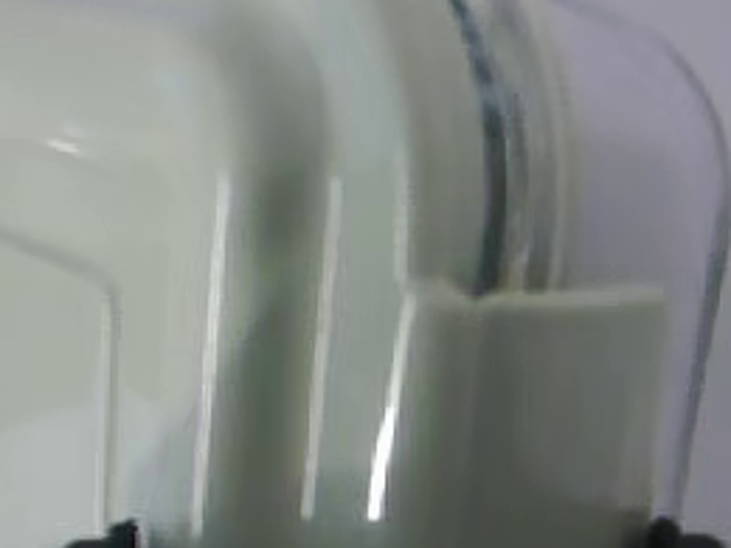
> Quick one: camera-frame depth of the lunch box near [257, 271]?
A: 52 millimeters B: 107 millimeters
B
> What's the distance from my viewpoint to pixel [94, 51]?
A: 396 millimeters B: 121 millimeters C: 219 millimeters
B
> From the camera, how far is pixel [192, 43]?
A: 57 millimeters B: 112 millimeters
B
